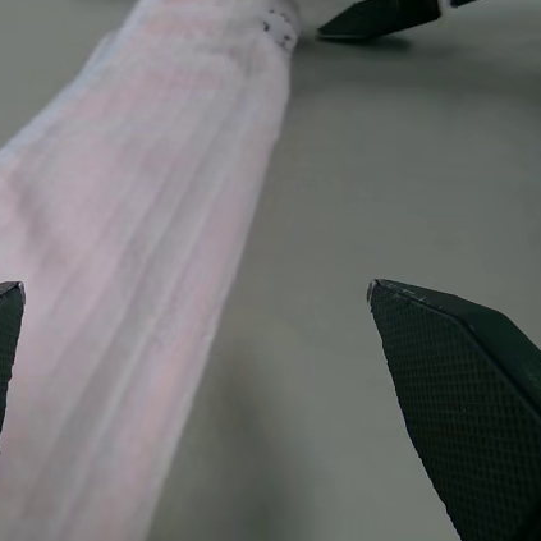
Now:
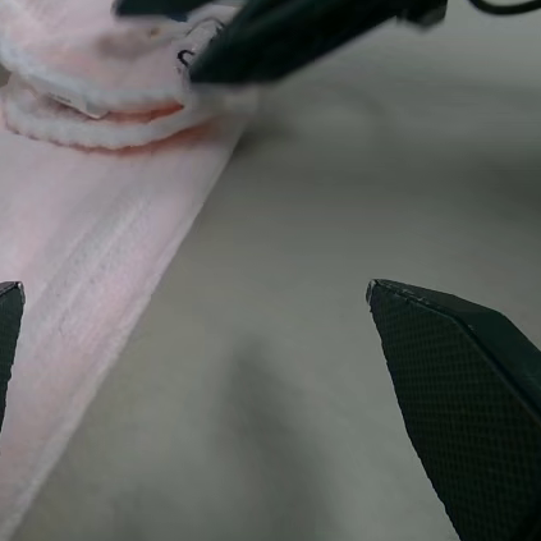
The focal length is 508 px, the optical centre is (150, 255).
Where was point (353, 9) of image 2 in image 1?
moved
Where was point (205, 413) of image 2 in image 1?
[313, 428]
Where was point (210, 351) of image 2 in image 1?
[305, 365]
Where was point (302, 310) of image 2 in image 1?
hidden
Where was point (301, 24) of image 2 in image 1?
moved
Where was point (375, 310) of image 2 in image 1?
on the gripper
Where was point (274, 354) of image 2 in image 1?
[365, 364]
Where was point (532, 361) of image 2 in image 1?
on the gripper
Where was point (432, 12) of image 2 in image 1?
moved
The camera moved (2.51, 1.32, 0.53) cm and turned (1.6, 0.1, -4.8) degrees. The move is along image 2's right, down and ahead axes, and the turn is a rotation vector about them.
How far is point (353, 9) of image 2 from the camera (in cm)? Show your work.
Match in image 1: it moved, so can't triangulate
Estimated depth ≈ 14.8 cm
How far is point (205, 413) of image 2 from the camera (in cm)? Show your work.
Match in image 1: (313, 428)
Lens distortion: small
Corrected for the turn = (313, 428) rotated by (-1.6, -0.1, 4.8) degrees = (298, 457)
Parallax in x = 298 - 205 = 93 px
Pixels from centre = 298 - 150 = 148 px
Depth = (focal length × move right - pixels from centre × move ahead) / parallax = (508 × 2.51 - 148 × 0.53) / 93 = (1275.08 - 78.44) / 93 = 1196.64 / 93 = 12.9 cm
